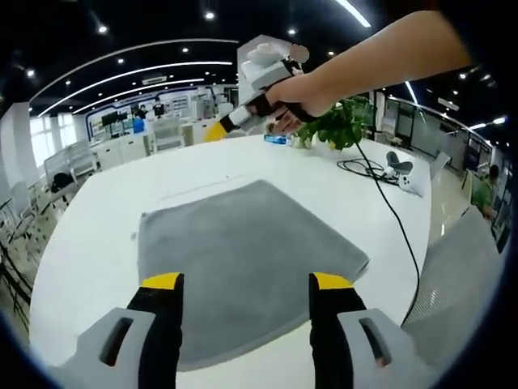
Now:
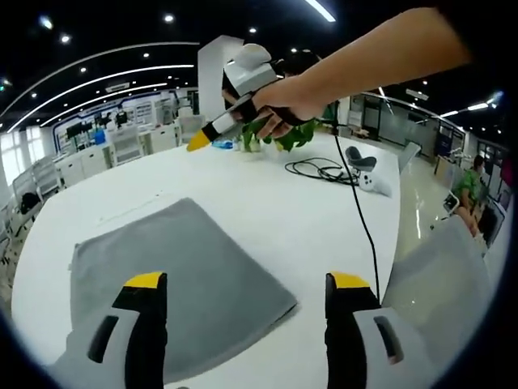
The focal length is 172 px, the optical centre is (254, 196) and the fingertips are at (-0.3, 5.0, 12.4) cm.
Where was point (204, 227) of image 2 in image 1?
[282, 203]
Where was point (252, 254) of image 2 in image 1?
[329, 226]
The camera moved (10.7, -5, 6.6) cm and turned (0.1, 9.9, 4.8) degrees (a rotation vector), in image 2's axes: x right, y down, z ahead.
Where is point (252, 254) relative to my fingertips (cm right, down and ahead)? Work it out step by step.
Match in image 1: (329, 226)
Lens distortion: too large to triangulate
Depth by eye ≈ 29.2 cm
Right of the camera ≈ -0.4 cm
Down from the camera ≈ 10.3 cm
Offset = (right, down, depth) - fingertips = (-0.4, 10.3, 29.2) - (-0.3, 5.0, 12.4) = (-0.1, 5.3, 16.8) cm
Is that point where the fingertips would close? no
